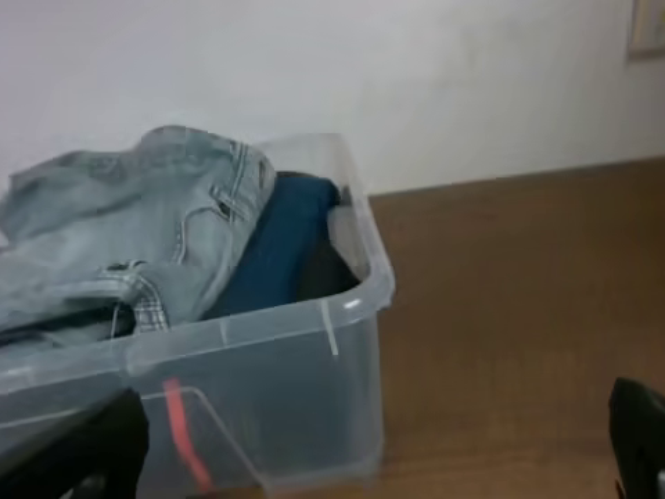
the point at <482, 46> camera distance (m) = 0.532
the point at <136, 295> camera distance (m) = 0.223
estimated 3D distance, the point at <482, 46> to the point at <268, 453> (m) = 0.506
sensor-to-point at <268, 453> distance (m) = 0.248
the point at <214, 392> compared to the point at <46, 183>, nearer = point at <214, 392>
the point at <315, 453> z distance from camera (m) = 0.251
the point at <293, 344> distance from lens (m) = 0.199
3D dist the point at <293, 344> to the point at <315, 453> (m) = 0.089
